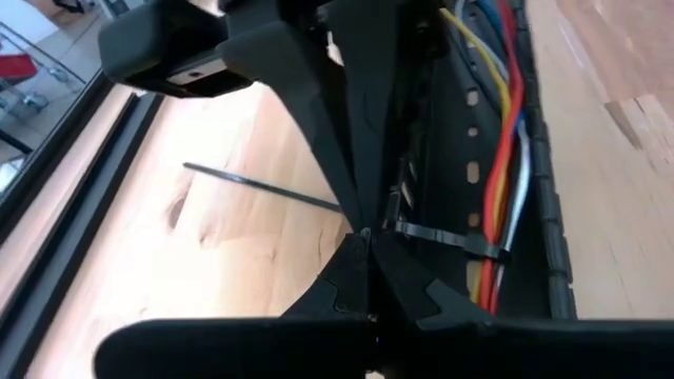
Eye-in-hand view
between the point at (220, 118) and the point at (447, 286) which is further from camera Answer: The point at (220, 118)
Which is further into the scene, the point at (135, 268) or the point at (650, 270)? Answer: The point at (135, 268)
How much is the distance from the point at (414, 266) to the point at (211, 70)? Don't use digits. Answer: One hundred twenty-six millimetres
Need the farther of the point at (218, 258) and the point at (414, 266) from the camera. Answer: The point at (218, 258)
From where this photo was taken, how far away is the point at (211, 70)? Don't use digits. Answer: One hundred fifty-one millimetres
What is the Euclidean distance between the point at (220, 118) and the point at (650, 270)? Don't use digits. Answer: Two hundred eighty-nine millimetres
